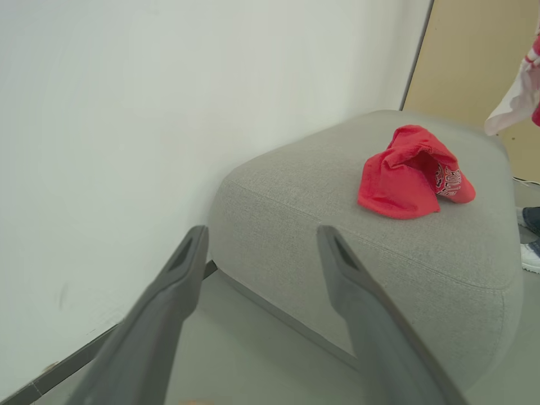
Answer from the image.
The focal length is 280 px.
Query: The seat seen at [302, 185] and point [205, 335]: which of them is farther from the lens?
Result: point [205, 335]
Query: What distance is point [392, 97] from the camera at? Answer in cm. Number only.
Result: 160.1
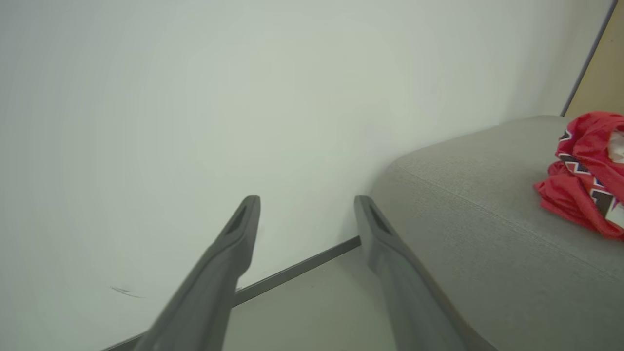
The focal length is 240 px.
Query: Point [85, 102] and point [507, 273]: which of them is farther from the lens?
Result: point [507, 273]
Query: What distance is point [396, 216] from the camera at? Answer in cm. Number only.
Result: 55.7
